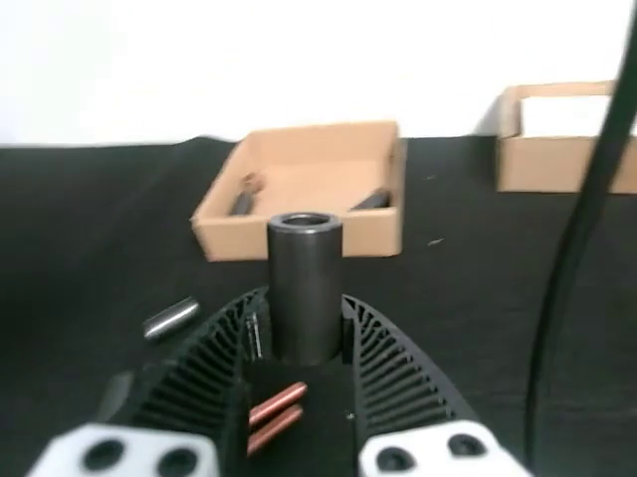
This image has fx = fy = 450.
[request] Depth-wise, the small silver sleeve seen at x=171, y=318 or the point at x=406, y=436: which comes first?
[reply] point at x=406, y=436
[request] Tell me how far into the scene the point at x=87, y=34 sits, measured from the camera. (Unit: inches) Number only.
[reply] 19.3
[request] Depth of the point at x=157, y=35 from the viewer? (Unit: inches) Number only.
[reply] 18.8
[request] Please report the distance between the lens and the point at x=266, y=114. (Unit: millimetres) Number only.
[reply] 507
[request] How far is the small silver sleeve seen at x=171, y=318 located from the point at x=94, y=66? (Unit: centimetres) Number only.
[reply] 34.8
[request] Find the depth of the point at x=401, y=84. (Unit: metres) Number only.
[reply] 0.454
